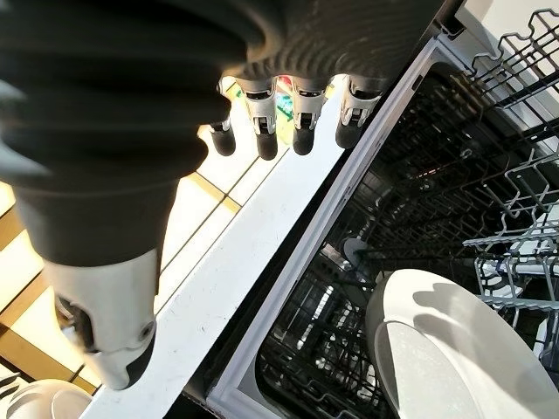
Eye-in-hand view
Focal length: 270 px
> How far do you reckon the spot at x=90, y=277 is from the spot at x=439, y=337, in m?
The distance is about 0.296 m.
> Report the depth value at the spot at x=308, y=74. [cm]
The depth is 8.7 cm.
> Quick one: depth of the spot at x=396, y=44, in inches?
It's roughly 3.0 in from the lens.
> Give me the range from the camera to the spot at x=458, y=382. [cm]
Close to 24.1 cm.
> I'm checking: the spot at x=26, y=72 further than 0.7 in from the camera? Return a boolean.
True
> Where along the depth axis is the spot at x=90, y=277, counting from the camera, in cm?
About 6.4 cm from the camera.
